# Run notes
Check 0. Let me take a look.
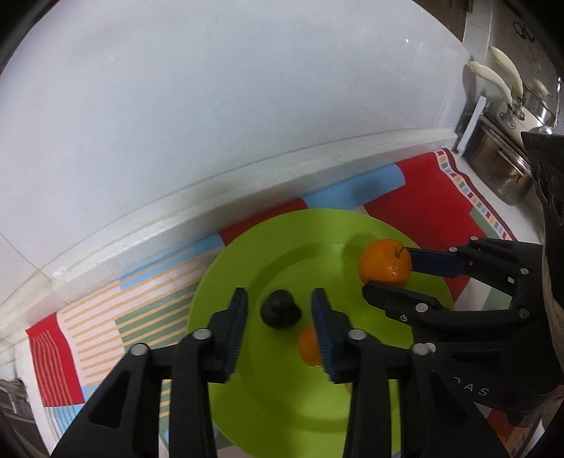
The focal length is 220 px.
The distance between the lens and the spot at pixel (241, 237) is 17.4 cm.
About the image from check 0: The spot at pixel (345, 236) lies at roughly 18.5 cm from the camera.
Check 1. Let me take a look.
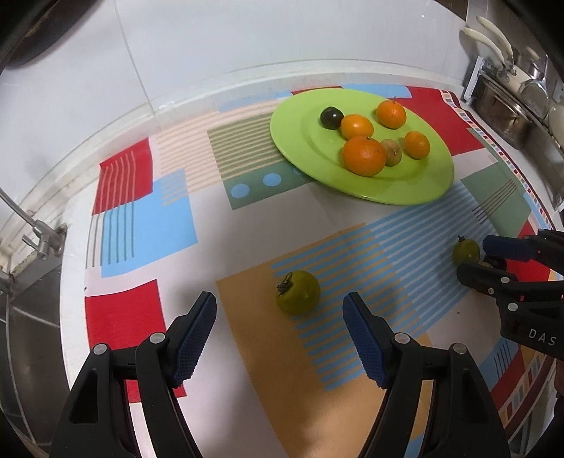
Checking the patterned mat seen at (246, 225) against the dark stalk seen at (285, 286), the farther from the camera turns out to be the patterned mat.
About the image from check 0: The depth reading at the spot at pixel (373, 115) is 19.0 cm.
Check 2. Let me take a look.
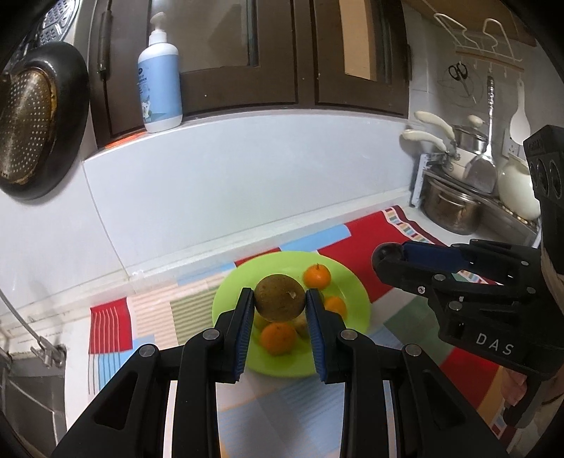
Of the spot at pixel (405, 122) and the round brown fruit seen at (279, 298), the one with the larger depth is the spot at pixel (405, 122).
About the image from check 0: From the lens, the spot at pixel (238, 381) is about 11.9 cm away.
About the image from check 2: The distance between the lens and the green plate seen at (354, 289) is 29.7 cm.
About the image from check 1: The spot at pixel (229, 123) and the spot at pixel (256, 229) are 15.9 cm apart.
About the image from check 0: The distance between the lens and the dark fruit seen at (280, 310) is 13.5 cm.
